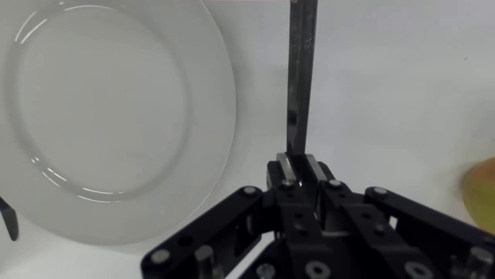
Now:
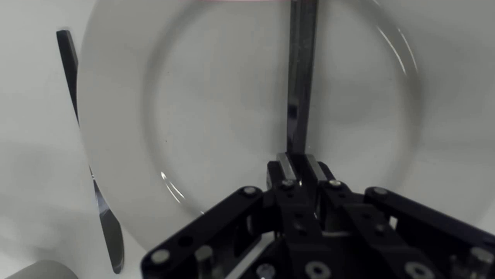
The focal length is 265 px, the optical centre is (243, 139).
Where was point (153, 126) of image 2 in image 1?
[18, 115]
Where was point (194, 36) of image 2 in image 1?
[37, 45]
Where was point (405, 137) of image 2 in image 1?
[188, 109]
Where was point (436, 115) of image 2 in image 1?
[198, 91]
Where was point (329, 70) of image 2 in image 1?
[133, 64]
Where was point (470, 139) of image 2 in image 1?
[217, 106]
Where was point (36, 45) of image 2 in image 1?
out of view
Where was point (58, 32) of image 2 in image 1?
out of view
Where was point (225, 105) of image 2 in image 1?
[68, 95]
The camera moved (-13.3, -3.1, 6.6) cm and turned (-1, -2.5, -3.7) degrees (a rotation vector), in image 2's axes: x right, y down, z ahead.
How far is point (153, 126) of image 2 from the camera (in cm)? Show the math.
In image 1: (18, 115)
Lens distortion: small
Corrected for the turn = (18, 115) rotated by (1, 2.5, 3.7) degrees = (39, 98)
Shift in x = 39 - 153 = -114 px
Pixels from centre = 39 - 243 = -204 px
Depth = (focal length * move right - pixels from centre * move ahead) / shift = (265 * (-13.3) - (-204) * 6.6) / (-114) = (-3524.5 - (-1346.4)) / (-114) = -2178.1 / (-114) = 19.1 cm
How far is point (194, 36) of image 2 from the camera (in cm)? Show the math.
In image 1: (37, 45)
Lens distortion: small
Corrected for the turn = (37, 45) rotated by (1, 2.5, 3.7) degrees = (60, 30)
Shift in x = 60 - 194 = -134 px
Pixels from centre = 60 - 243 = -183 px
Depth = (focal length * move right - pixels from centre * move ahead) / shift = (265 * (-13.3) - (-183) * 6.6) / (-134) = (-3524.5 - (-1207.8)) / (-134) = -2316.7 / (-134) = 17.3 cm
